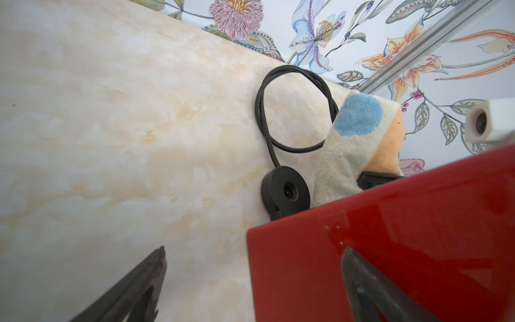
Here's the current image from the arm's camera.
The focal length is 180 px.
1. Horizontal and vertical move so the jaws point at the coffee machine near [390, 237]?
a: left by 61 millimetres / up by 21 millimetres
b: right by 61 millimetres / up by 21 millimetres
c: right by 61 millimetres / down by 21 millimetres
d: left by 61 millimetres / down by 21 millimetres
b
